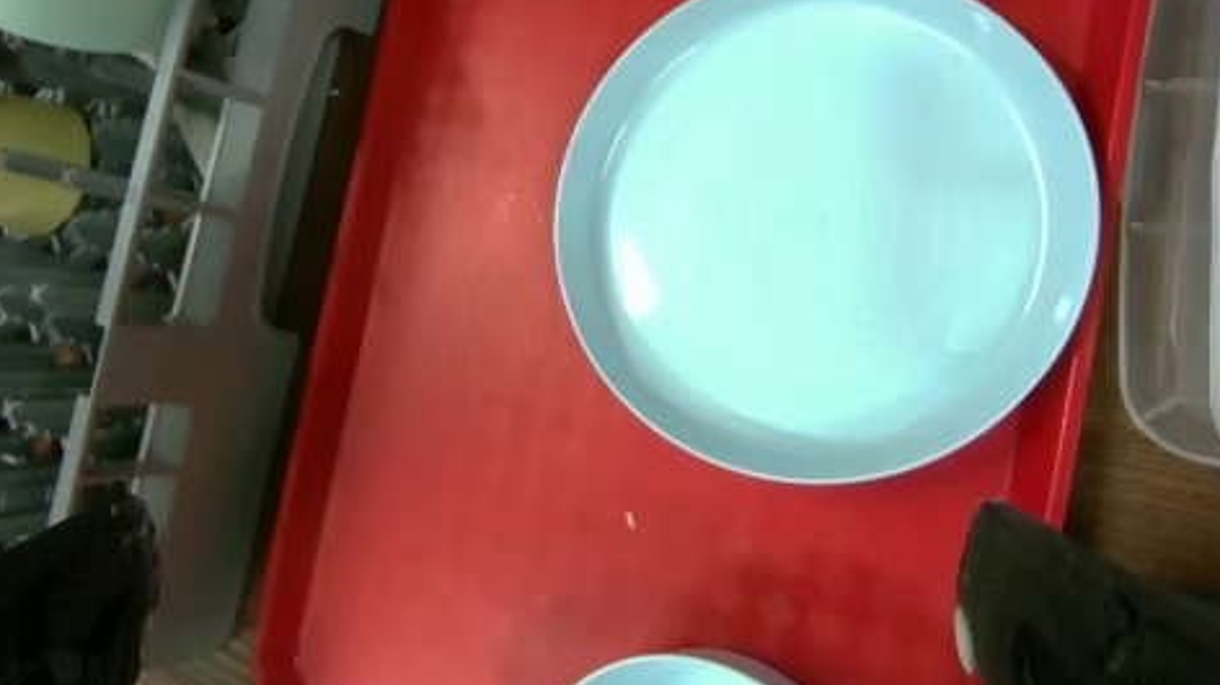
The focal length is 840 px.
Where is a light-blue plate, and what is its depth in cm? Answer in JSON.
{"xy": [828, 205], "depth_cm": 30.7}
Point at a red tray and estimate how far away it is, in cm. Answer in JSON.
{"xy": [518, 546], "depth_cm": 34.3}
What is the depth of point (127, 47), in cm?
32.8
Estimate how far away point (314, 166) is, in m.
0.399
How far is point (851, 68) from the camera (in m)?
0.309
